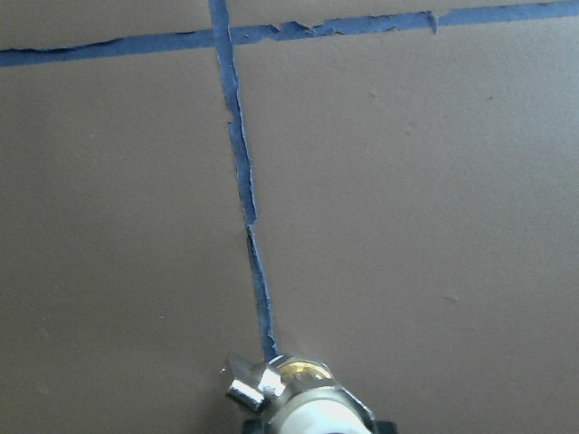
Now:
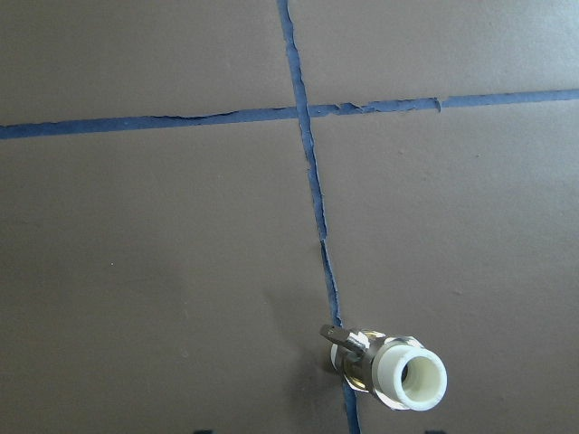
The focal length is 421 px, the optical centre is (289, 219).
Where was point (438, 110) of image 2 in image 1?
[432, 30]
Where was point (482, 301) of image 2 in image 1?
[488, 310]
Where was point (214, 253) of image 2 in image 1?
[86, 247]
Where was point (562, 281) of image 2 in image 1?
out of view
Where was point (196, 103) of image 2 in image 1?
[60, 28]
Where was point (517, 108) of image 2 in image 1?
[555, 24]
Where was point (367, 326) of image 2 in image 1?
[312, 349]
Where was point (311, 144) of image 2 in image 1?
[234, 84]
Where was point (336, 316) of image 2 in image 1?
[267, 334]
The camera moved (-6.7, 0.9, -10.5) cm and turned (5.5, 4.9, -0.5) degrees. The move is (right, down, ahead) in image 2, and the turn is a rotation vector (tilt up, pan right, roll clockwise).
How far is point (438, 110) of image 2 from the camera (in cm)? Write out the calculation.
In image 1: (432, 30)
Lens distortion: small
With the camera's turn undone = (432, 30) rotated by (-5.5, -4.9, 0.5) degrees = (390, 82)
Shift in x = 390 - 438 = -48 px
Pixels from centre = 390 - 289 = 101 px
Depth = (focal length × move right - pixels from centre × move ahead) / shift = (421 × (-6.7) - 101 × (-10.5)) / (-48) = (-2820.7 - (-1060.5)) / (-48) = -1760.2 / (-48) = 36.7 cm
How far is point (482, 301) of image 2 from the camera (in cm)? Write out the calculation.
In image 1: (488, 310)
Lens distortion: small
With the camera's turn undone = (488, 310) rotated by (-5.5, -4.9, 0.5) degrees = (449, 351)
Shift in y = 351 - 301 = 50 px
Pixels from centre = 351 - 219 = 132 px
Depth = (focal length × move down - pixels from centre × move ahead) / shift = (421 × 0.9 - 132 × (-10.5)) / 50 = (378.9 - (-1386)) / 50 = 1764.9 / 50 = 35.3 cm
